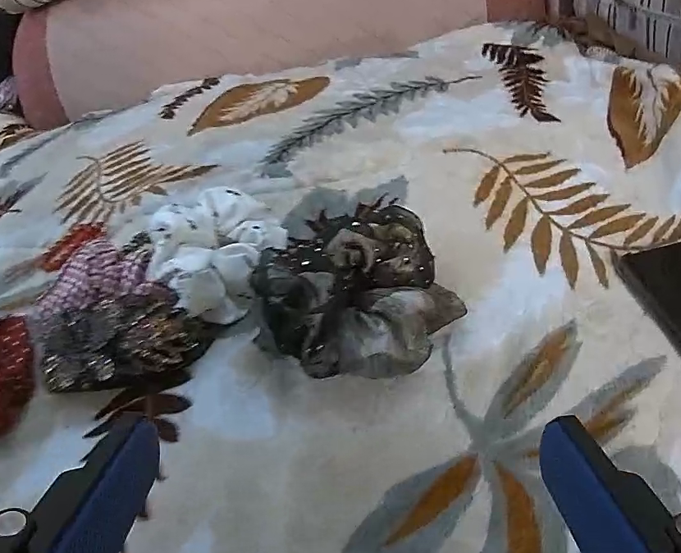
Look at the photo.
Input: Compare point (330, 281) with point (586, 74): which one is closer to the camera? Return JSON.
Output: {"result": "point (330, 281)"}
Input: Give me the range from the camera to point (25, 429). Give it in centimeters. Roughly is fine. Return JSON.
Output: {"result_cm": 23}
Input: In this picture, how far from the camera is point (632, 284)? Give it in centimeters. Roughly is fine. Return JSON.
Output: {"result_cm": 24}
